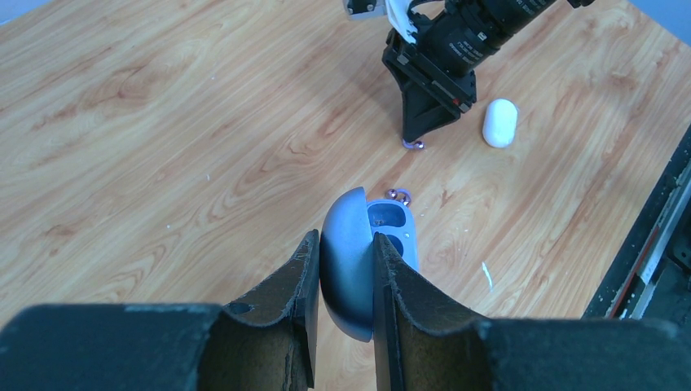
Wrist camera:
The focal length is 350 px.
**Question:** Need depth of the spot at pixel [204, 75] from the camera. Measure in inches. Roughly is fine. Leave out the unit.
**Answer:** 16

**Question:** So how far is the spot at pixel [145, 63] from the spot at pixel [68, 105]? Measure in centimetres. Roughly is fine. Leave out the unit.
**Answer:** 9

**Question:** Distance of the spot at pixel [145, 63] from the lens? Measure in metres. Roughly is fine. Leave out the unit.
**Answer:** 0.41

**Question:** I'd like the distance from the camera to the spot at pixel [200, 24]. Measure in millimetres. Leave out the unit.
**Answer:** 436

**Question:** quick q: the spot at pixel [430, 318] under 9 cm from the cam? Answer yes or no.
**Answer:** yes

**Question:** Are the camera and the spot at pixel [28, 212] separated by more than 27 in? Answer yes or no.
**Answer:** no

